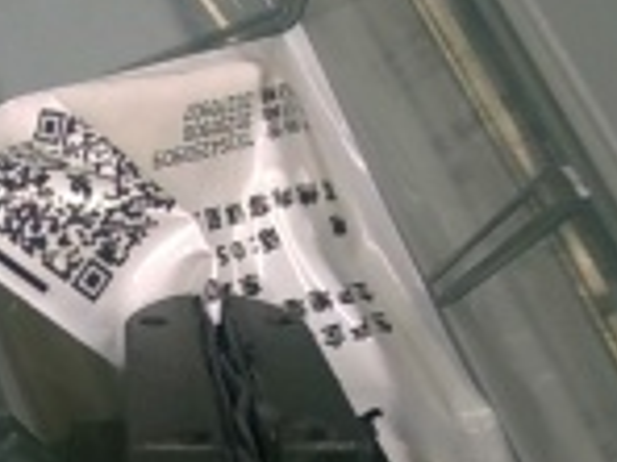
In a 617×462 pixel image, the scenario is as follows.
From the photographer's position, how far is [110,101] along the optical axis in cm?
9.0

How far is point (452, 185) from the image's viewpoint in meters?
0.14

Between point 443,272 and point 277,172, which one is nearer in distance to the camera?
point 277,172

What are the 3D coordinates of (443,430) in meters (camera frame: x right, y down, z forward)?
(0.018, 0.027, 0.124)

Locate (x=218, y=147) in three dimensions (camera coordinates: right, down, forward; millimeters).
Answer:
(-10, -9, 95)

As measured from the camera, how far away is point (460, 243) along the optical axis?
0.13 meters

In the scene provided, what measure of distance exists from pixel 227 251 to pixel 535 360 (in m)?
0.06

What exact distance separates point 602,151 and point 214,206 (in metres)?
0.07

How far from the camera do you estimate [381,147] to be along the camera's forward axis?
5.38 inches

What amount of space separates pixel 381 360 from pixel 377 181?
0.03 meters

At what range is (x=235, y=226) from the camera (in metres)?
0.10

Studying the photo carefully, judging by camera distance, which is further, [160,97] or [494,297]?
[494,297]

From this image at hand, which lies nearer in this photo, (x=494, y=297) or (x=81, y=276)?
(x=81, y=276)

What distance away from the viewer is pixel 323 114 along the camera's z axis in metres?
0.14

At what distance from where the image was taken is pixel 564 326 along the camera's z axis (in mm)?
136

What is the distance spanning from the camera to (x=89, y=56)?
138 mm

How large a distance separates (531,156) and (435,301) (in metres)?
0.03

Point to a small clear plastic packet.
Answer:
(164, 222)
